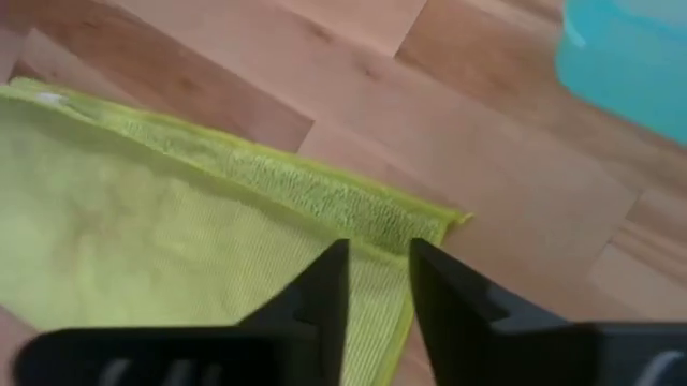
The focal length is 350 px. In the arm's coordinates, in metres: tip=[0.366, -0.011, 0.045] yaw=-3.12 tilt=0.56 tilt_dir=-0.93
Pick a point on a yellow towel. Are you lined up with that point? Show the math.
Yellow towel: pixel (167, 219)
Where the gripper would land: (412, 245)
Error right in the image ≈ -0.138 m
Error up in the image ≈ 0.012 m
Image right, in the arm's axes = (cos(yaw), sin(yaw)) = (cos(-3.12), sin(-3.12)) = (-1.000, -0.022)
Image up, in the arm's axes = (-sin(yaw), cos(yaw)) = (0.022, -1.000)
Move = error right × image right + error up × image up = -0.138 × (-1.000, -0.022) + 0.012 × (0.022, -1.000) = (0.138, -0.009) m
Target = tip + move = (0.366, -0.011) + (0.138, -0.009) = (0.504, -0.020) m
Distance to move = √(0.138² + (-0.009)²) = 0.138 m
Lined up (within 0.02 m)? 0.138 ≥ 0.02, so no
